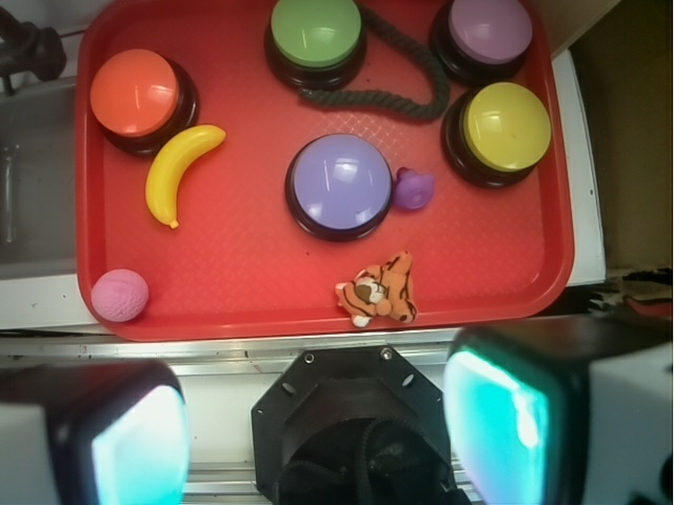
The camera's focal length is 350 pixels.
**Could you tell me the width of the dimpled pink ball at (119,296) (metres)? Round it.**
0.04

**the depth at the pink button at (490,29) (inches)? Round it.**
11

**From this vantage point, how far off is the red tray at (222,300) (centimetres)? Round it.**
29

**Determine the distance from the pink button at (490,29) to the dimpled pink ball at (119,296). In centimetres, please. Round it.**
37

